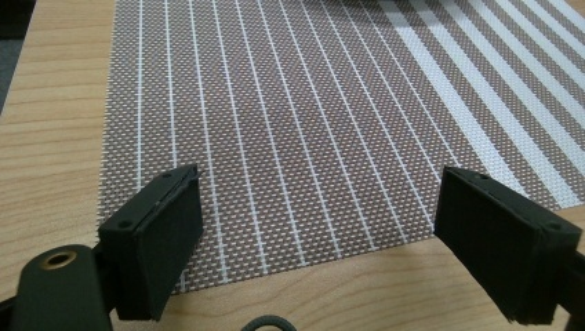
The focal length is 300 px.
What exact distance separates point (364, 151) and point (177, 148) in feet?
0.251

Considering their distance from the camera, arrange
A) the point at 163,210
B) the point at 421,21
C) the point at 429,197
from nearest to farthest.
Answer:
the point at 163,210
the point at 429,197
the point at 421,21

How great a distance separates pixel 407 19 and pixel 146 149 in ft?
0.541

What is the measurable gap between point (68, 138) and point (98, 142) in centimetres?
1.1

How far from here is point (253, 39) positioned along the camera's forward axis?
15.5cm

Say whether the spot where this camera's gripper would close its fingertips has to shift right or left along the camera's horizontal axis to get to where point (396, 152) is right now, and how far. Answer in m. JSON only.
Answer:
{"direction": "right", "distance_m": 0.035}

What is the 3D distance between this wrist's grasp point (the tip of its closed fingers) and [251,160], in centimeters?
2.8

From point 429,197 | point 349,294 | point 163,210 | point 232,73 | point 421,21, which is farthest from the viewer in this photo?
point 421,21

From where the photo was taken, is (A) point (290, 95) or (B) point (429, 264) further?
(A) point (290, 95)

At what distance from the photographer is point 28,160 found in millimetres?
107

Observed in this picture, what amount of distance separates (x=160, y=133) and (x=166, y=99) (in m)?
0.018

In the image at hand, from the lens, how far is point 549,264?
0.197 feet

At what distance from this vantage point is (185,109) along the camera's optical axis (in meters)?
0.127

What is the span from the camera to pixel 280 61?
0.149 metres

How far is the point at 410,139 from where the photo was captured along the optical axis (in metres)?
0.133

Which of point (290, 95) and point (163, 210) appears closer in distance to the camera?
point (163, 210)

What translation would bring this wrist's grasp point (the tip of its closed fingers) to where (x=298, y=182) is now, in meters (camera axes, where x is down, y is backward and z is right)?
(-0.001, -0.002, -0.007)

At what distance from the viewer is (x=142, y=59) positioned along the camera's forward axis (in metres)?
0.139

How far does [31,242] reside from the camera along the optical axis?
94 millimetres

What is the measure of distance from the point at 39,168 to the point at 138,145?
0.034 m

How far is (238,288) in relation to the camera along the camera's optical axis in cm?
9.4

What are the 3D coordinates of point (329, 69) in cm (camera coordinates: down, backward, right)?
(-4.8, -15.0, 1.8)

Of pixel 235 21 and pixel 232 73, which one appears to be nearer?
pixel 232 73

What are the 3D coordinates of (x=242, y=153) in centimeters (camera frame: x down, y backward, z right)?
(-0.5, -11.9, -2.0)

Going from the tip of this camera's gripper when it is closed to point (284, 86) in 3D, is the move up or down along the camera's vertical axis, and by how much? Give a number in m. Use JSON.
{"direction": "up", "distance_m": 0.045}

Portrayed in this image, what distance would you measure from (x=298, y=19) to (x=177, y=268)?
14.7cm

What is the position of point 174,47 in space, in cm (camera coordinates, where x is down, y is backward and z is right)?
(-5.8, -14.6, -5.8)
